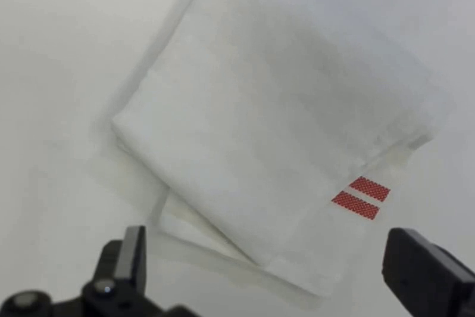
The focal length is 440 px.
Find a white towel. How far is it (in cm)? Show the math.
Pixel: (280, 99)
Opposite edges: (206, 218), (351, 18)
Apparent size = sqrt((351 - 206)^2 + (218 - 18)^2) = 247 px
Actual size: about 15.5 cm
Distance from the camera = focal length * actual size / apparent size = 440 * 15.5 / 247 = 27.6 cm
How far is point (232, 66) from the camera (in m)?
0.289
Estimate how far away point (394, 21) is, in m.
0.278
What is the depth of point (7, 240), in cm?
34.5
